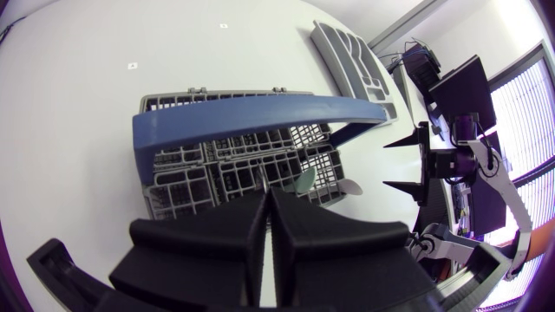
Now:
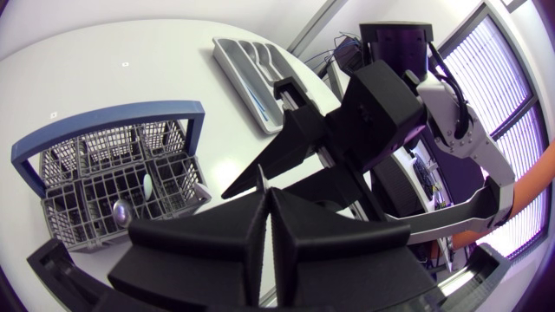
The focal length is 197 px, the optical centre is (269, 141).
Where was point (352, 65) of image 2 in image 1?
[419, 73]
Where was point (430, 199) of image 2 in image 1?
[456, 222]
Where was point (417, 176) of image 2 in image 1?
[452, 196]
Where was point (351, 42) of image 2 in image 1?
[421, 51]
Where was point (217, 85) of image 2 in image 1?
[317, 69]
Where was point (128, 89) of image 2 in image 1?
[231, 54]
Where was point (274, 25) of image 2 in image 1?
[355, 17]
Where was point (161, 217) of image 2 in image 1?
hidden
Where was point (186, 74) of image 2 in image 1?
[289, 51]
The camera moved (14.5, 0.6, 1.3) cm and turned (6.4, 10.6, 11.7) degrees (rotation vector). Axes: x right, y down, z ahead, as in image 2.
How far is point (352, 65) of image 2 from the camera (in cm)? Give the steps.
Match in image 1: (419, 73)
Lens distortion: too large to triangulate
Estimated depth ≈ 119.4 cm
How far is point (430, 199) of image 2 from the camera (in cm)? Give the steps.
Match in image 1: (456, 222)
Lens distortion: too large to triangulate
Estimated depth ≈ 103.1 cm
